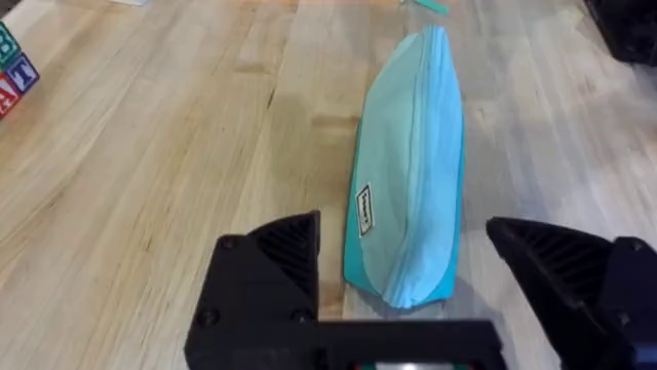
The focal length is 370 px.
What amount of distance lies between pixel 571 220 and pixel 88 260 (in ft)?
1.228

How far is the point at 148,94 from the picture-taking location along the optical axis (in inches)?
14.24

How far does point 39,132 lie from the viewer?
329mm

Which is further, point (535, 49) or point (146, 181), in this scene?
point (535, 49)

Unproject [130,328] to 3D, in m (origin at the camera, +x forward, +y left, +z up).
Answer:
(0.245, 0.127, -0.091)

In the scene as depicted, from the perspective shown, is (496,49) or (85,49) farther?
(496,49)

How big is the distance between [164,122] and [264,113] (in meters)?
0.091

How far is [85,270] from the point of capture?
0.264m

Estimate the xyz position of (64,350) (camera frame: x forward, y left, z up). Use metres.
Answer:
(0.236, 0.164, -0.102)

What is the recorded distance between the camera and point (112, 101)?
0.354 meters

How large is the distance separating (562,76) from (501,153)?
0.487ft

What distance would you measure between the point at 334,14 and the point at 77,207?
0.340 metres

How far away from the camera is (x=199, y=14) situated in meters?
0.435

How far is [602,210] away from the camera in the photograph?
0.315 meters

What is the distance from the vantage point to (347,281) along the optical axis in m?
0.269

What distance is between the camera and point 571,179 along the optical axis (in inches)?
13.05

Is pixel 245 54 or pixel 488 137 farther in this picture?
pixel 245 54

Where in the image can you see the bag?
[411,194]
